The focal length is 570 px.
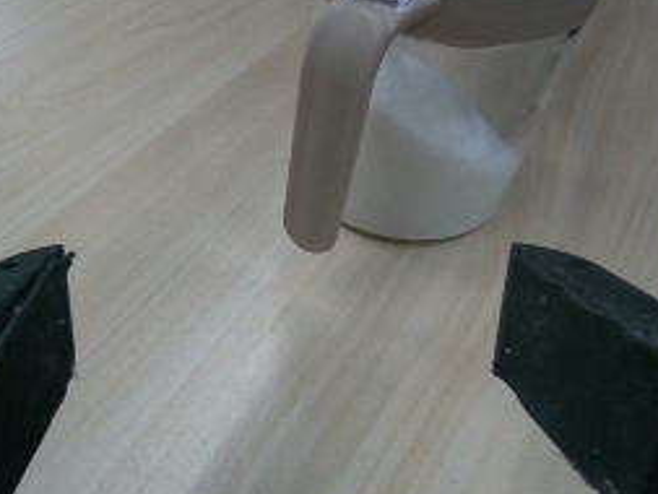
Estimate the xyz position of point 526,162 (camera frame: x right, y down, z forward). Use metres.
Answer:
(0.079, -0.035, 0.245)

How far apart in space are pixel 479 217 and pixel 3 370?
0.567 ft

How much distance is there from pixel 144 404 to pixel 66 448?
23 mm

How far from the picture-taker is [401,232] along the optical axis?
0.202 m

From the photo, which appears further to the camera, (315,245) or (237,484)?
(315,245)

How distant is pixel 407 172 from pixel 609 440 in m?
0.115

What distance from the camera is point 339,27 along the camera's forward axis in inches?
5.04

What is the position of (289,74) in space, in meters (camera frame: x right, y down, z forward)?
(-0.020, -0.085, 0.275)

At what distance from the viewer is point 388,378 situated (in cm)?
17.0

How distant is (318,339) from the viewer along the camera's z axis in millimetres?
176

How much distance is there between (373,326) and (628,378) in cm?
10.7

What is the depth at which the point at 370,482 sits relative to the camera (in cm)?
14.9

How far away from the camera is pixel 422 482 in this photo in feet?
0.495

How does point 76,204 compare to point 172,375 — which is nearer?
point 172,375

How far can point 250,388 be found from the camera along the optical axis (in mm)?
161

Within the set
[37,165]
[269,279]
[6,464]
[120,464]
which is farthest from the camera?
[37,165]

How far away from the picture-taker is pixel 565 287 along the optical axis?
88 mm
